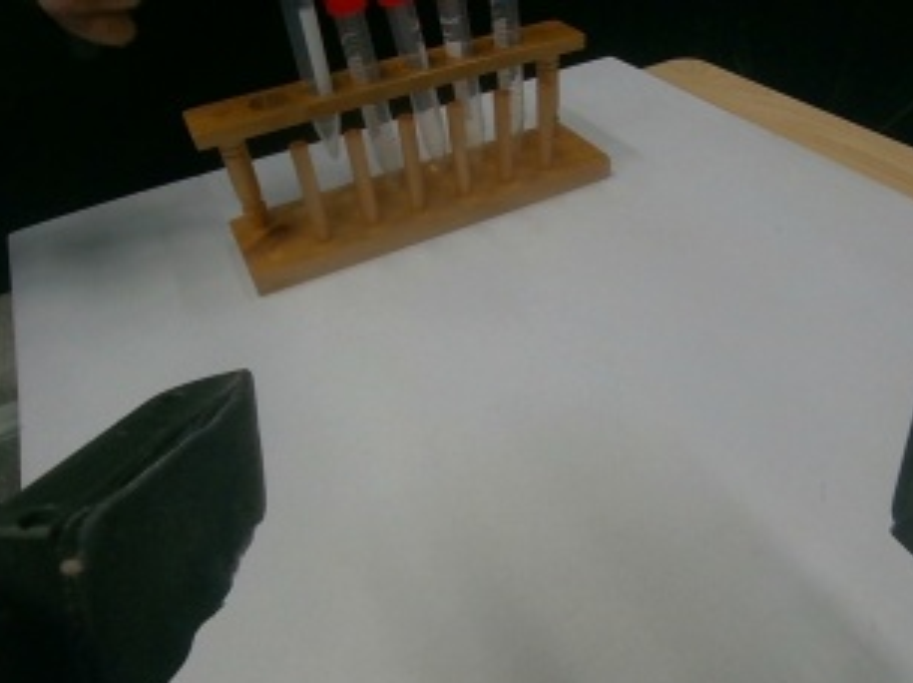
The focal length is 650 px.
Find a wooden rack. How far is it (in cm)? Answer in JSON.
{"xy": [312, 235], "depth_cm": 38.5}
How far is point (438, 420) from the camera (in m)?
0.295
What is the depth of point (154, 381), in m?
0.323
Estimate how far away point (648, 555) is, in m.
0.242
